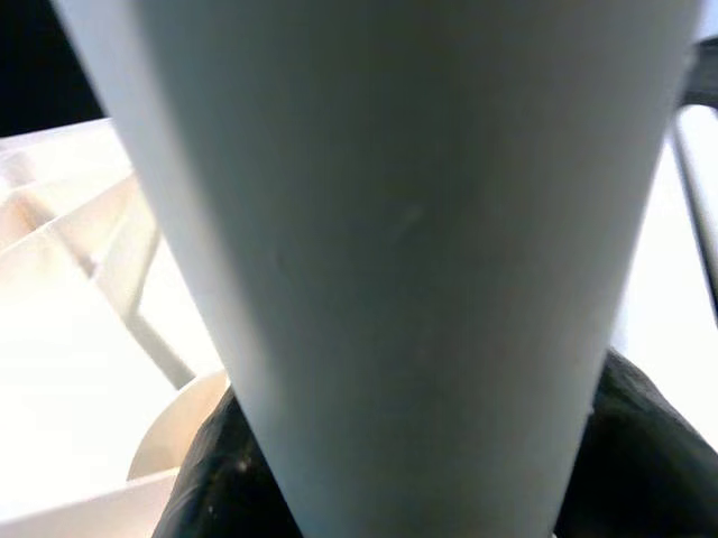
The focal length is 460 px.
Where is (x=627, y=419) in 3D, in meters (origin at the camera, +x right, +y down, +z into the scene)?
(0.035, 0.021, 0.060)

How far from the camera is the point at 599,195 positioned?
4.9 cm

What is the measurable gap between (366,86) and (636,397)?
0.05 meters

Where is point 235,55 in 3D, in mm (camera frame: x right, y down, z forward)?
(-11, -19, 41)

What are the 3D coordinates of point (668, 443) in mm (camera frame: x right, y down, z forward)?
(39, 23, 57)

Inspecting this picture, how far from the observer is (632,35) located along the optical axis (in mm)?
43

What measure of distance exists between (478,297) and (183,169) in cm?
3.5

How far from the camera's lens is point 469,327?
0.165ft

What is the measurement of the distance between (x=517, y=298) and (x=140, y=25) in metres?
0.05

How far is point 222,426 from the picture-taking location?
6.2 centimetres

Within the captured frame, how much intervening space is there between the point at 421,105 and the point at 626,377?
5.0 centimetres

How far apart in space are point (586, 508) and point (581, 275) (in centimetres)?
3.4

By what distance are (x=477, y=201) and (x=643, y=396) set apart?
0.131 feet

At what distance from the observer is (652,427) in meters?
0.06

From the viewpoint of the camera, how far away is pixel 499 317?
0.165 feet

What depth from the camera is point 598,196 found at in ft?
0.16

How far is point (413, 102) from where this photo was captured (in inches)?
1.60

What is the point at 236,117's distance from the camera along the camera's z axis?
1.70 inches
